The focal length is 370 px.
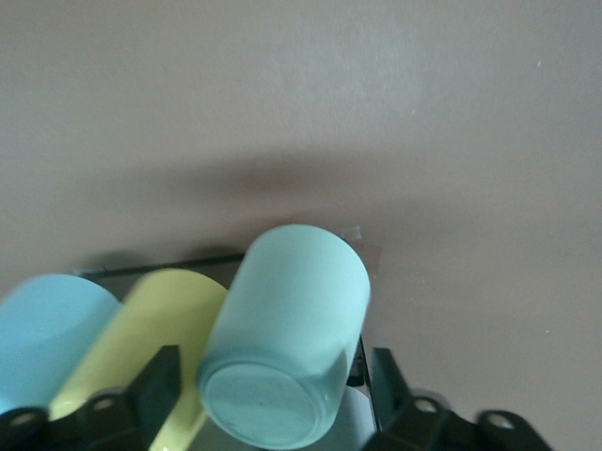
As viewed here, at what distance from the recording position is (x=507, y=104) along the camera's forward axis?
25.9cm

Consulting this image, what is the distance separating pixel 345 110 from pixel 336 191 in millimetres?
59

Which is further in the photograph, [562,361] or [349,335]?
[562,361]

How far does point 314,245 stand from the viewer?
185mm

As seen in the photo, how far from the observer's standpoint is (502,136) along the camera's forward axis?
265mm

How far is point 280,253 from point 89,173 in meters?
0.19

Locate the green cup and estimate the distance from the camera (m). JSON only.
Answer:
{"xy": [282, 349], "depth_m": 0.142}

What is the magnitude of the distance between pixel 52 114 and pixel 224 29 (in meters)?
0.14

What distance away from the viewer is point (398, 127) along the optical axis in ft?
0.87

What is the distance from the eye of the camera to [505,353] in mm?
315

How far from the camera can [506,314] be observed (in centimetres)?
30.4

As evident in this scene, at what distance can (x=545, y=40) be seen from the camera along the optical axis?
24.7cm

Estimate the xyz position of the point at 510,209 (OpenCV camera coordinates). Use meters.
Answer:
(0.160, -0.013, 0.280)

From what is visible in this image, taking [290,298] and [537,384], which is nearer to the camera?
[290,298]

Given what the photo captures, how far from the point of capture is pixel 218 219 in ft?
0.94

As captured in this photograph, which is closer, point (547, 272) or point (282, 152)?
point (282, 152)

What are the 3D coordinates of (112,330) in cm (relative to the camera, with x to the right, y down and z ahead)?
(-10.0, 5.4, 19.0)

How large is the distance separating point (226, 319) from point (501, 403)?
0.30 metres
